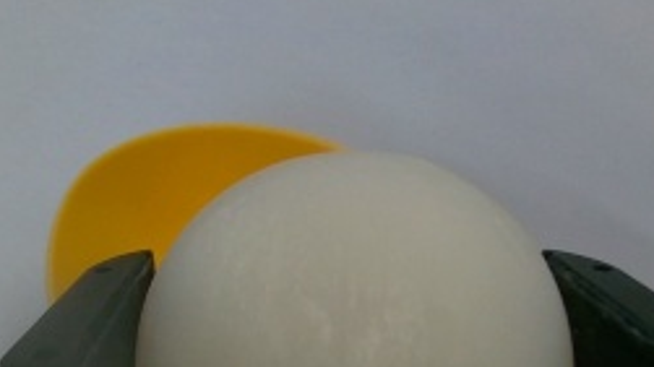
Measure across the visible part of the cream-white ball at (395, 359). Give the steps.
True size ≈ 6.2 cm
Opposite edges: (139, 359), (569, 359)
Size in pixels = 569 - 139 = 430 px
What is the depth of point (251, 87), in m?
0.186
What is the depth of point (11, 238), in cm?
18.0
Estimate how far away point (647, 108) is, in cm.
16.8
